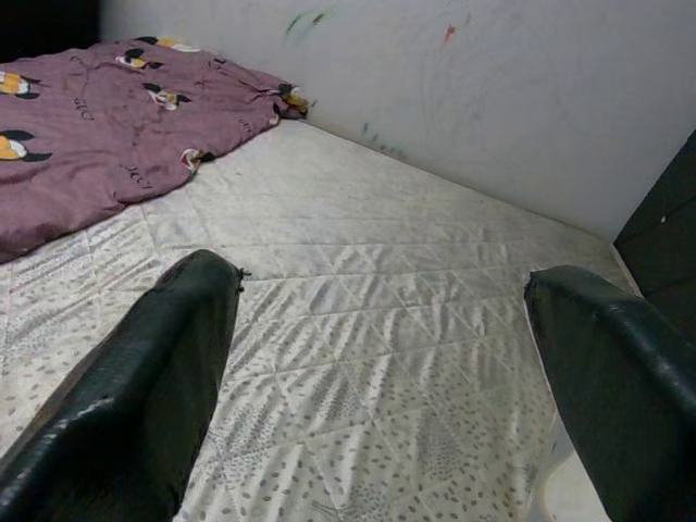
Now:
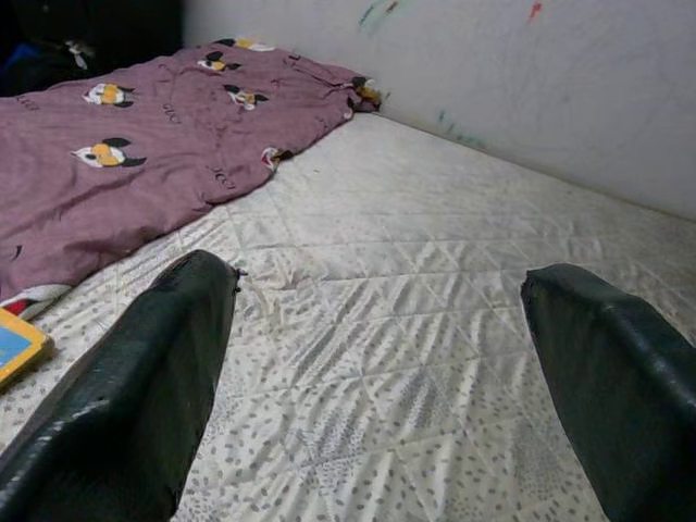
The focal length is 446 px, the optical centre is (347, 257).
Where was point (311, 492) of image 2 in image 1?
[217, 487]
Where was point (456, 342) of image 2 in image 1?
[368, 338]
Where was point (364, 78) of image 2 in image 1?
[291, 86]
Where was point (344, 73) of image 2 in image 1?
[270, 79]
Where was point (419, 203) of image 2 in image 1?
[340, 208]
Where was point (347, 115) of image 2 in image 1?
[273, 121]
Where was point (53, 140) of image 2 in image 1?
out of view
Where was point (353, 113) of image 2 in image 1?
[280, 119]
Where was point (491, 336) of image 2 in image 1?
[402, 333]
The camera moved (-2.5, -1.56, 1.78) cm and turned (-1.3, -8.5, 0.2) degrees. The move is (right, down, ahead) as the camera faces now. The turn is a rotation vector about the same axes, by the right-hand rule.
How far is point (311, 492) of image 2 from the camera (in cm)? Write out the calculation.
In image 1: (217, 487)
Lens distortion: small
With the camera's turn undone = (217, 487) rotated by (1.3, 8.5, -0.2) degrees = (288, 468)
Disparity in y = 468 - 492 = -24 px
Pixels from centre = 468 - 257 = 211 px
Depth = (focal length * move down - pixels from centre * move ahead) / disparity = (446 * (-1.56) - 211 * 1.78) / (-24) = (-695.76 - 375.58) / (-24) = -1071.34 / (-24) = 44.6 cm
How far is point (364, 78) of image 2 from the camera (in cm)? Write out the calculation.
In image 1: (291, 86)
Lens distortion: small
With the camera's turn undone = (291, 86) rotated by (1.3, 8.5, -0.2) degrees = (357, 76)
Disparity in x = 357 - 364 = -7 px, too small to triangulate
Depth by eye ~ 133.0 cm
